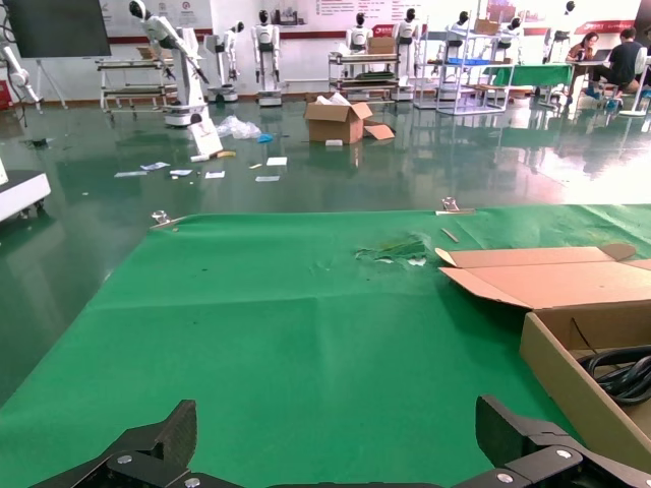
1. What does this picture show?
It shows a green-covered work surface with an open cardboard box on it, in a large room where several white robots stand along the far wall.
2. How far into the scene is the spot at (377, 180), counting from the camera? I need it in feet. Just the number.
10.1
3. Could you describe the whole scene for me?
In the foreground, dark gripper jaws reach over a surface covered in green material, with an open cardboard box holding black cable on the right. Beyond it is a shiny green floor with scattered papers, plastic and another open cardboard box. White robots and shelving racks line the back wall, and people are sitting at a table on the far right.
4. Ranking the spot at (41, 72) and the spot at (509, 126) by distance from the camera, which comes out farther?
spot at (41, 72)
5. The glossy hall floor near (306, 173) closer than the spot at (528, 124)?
Yes.
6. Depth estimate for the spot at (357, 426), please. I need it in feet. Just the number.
1.1
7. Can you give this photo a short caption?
Green work surface in a robotics workspace
